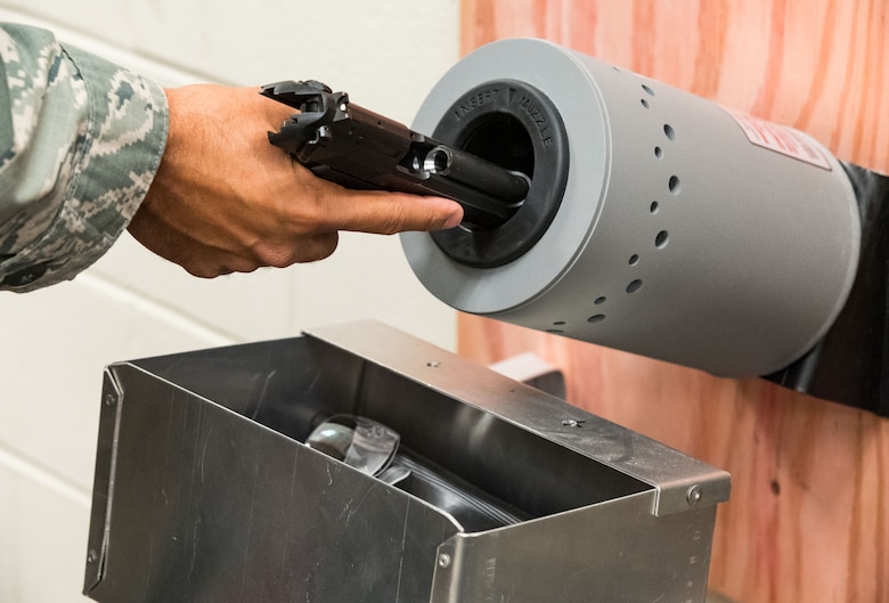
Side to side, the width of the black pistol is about 38 mm.
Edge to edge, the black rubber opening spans 108 mm.
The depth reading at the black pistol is 985 mm.
